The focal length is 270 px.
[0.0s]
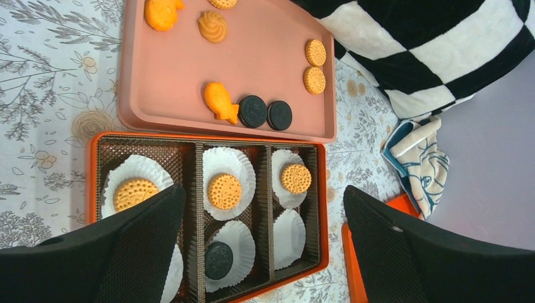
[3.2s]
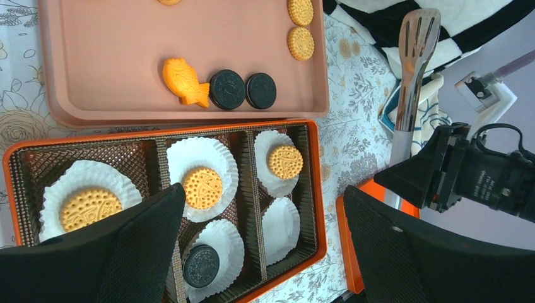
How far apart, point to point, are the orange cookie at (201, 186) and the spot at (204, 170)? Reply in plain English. In the real scene, the orange cookie at (201, 186) and the spot at (204, 170) are separated by 19 mm, point to point.
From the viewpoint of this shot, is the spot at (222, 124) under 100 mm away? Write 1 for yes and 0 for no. 0
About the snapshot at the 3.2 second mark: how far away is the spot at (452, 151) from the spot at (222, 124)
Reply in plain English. Measured in 3D, the distance from the spot at (222, 124) to the spot at (452, 151) is 246 mm.
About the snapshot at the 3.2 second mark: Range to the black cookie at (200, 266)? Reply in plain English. The distance from the camera to the black cookie at (200, 266) comes out to 309 mm.
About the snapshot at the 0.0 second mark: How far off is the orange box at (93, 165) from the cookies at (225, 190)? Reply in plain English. The straight-line distance between the cookies at (225, 190) and the orange box at (93, 165) is 163 mm.
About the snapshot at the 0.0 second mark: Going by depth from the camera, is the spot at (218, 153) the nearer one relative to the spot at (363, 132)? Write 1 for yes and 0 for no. 1
